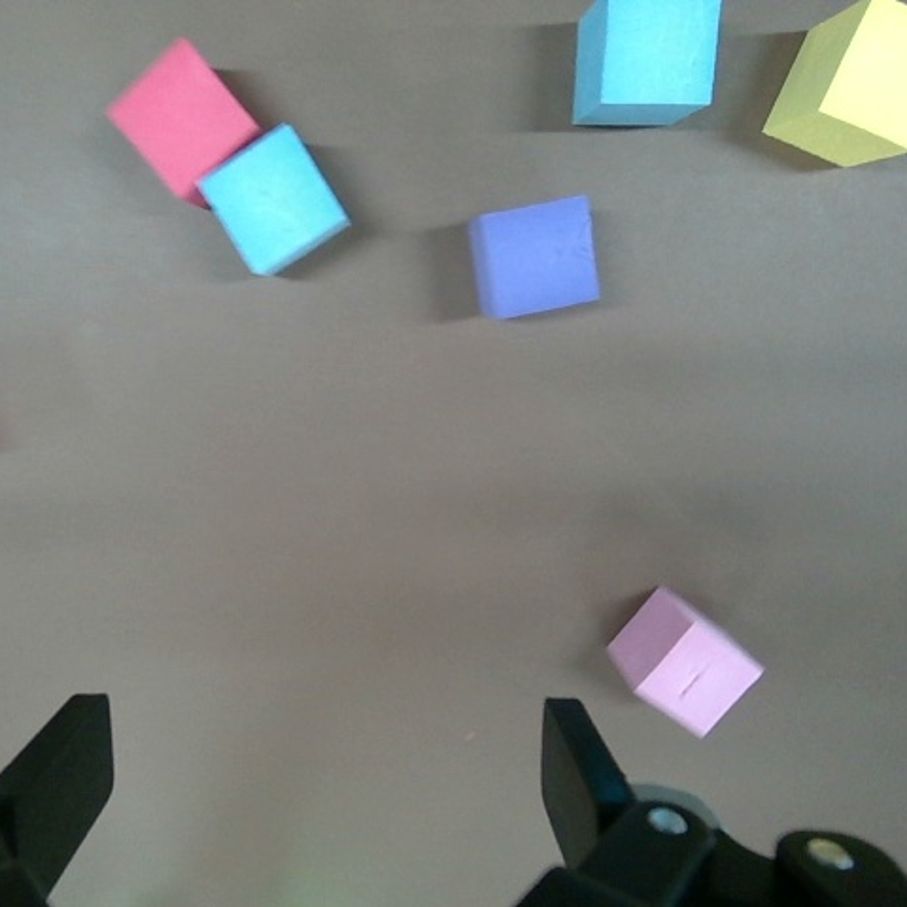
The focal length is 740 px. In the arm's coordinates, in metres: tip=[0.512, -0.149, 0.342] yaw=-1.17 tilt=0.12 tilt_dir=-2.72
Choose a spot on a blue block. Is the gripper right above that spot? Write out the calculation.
Blue block: at (645, 51)
Going straight down, the gripper lands at: (356, 448)
Gap right in the picture ≈ 0.163 m
Gap up in the picture ≈ 0.228 m
Picture right, in the arm's axes = (cos(yaw), sin(yaw)) = (cos(-1.17), sin(-1.17)) = (0.390, -0.921)
Picture up, in the arm's axes = (-sin(yaw), cos(yaw)) = (0.921, 0.390)
Move = gap right * picture right + gap up * picture up = 0.163 * (0.390, -0.921) + 0.228 * (0.921, 0.390) = (0.274, -0.061) m
Target = tip + move = (0.512, -0.149) + (0.274, -0.061) = (0.786, -0.210) m
Length of the move = sqrt(0.274^2 + (-0.061)^2) = 0.281 m
Lined up (within 0.02 m)? 0.281 >= 0.02, so no
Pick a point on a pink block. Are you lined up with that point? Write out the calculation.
Pink block: at (683, 666)
Going straight down, the gripper lands at: (356, 448)
Gap right in the picture ≈ 0.213 m
Gap up in the picture ≈ -0.139 m
Picture right, in the arm's axes = (cos(yaw), sin(yaw)) = (cos(-1.17), sin(-1.17)) = (0.390, -0.921)
Picture up, in the arm's axes = (-sin(yaw), cos(yaw)) = (0.921, 0.390)
Move = gap right * picture right + gap up * picture up = 0.213 * (0.390, -0.921) + (-0.139) * (0.921, 0.390) = (-0.045, -0.250) m
Target = tip + move = (0.512, -0.149) + (-0.045, -0.250) = (0.467, -0.399) m
Length of the move = sqrt((-0.045)^2 + (-0.250)^2) = 0.254 m
Lined up (within 0.02 m)? 0.254 >= 0.02, so no
